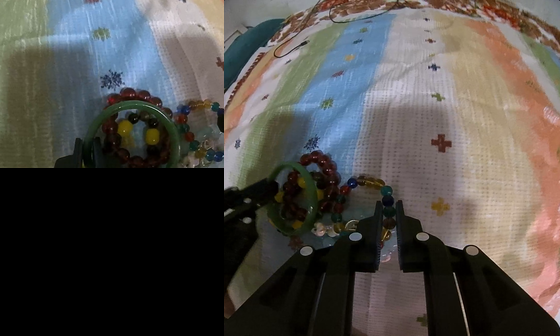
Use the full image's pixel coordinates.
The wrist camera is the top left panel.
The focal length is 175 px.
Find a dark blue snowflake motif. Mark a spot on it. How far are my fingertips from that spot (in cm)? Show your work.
Where the fingertips would meet: pixel (86, 147), depth ~ 13.1 cm
Dark blue snowflake motif: pixel (112, 80), depth ~ 15.9 cm
Forward = object depth - fingertip depth = 15.9 - 13.1 = 2.8 cm
Right of the fingertips ~ 2.4 cm
Down from the fingertips ~ -5.4 cm
Total distance = sqrt(forward**2 + right**2 + down**2) = sqrt(2.8**2 + 2.4**2 + (-5.4)**2) = 6.5 cm
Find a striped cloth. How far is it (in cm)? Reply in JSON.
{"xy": [27, 33], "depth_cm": 18.3}
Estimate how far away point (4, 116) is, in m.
0.14
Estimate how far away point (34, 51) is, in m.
0.17
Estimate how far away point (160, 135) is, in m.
0.14
